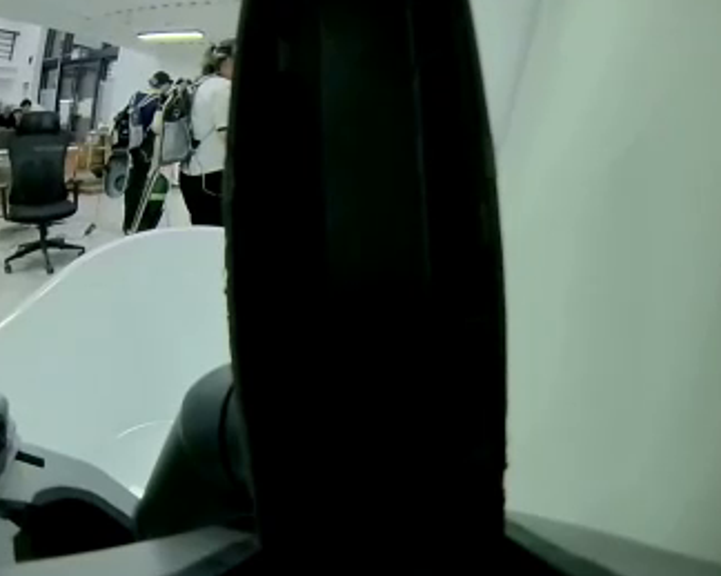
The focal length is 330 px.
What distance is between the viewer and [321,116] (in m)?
0.065

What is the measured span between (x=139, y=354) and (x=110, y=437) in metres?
0.255

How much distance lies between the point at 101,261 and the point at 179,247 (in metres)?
0.233

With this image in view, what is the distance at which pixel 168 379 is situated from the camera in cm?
91.8

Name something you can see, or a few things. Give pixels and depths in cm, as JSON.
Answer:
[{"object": "nozzle", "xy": [363, 325], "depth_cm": 6.5}]

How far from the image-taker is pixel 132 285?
901mm

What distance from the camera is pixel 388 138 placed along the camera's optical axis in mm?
65

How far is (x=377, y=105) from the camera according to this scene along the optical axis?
2.55 inches

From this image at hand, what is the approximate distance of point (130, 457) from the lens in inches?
30.70

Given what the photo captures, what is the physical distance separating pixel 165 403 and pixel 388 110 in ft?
3.588

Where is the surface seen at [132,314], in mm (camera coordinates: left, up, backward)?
(663, -59, -890)

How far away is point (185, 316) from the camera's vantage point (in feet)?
3.149

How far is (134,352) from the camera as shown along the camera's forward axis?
88.4cm

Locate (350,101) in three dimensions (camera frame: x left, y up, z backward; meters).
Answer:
(0.003, 0.038, -0.065)
